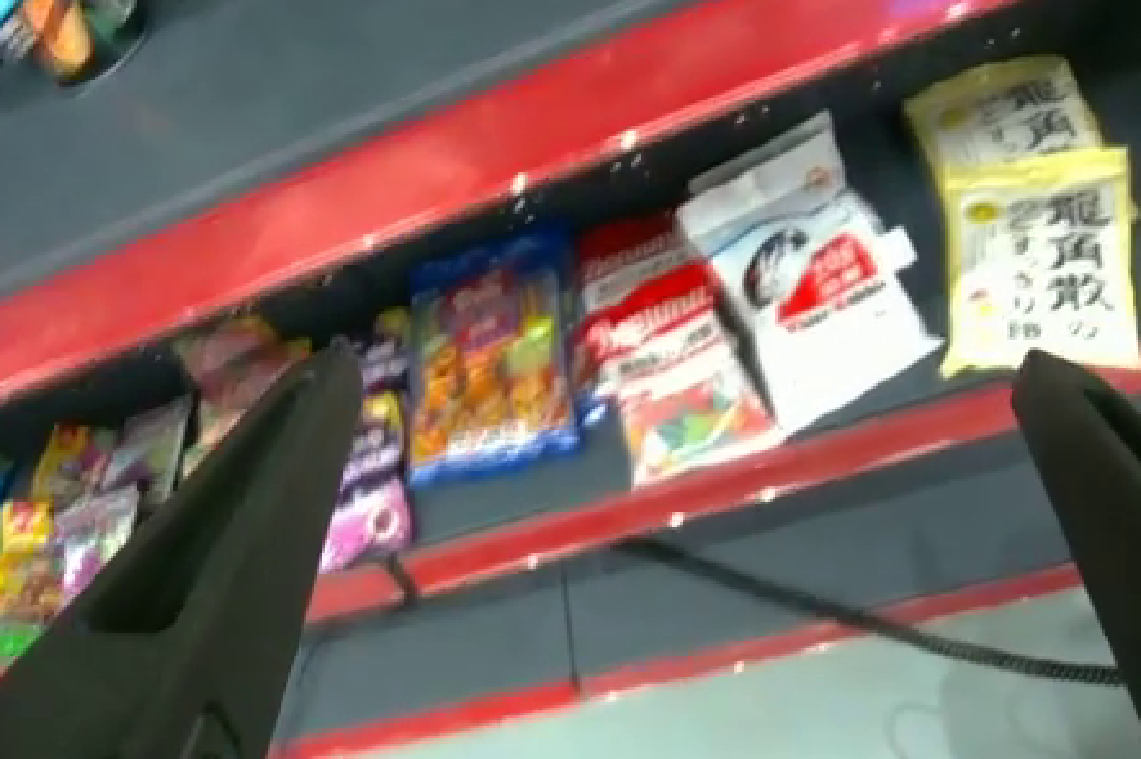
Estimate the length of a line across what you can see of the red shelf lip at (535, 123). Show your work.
Real size ≈ 3.8 cm
Opposite edges: (518, 78), (556, 176)
Apparent size = sqrt((556 - 518)^2 + (176 - 78)^2) = 105 px
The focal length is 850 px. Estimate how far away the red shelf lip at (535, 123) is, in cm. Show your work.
Distance = focal length * real size / apparent size = 850 * 3.8 / 105 = 30.8 cm
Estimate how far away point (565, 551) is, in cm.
72.7
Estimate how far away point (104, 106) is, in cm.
42.1
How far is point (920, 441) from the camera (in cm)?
65.8
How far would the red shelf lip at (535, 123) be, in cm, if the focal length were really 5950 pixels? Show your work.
Distance = focal length * real size / apparent size = 5950 * 3.8 / 105 = 215.3 cm
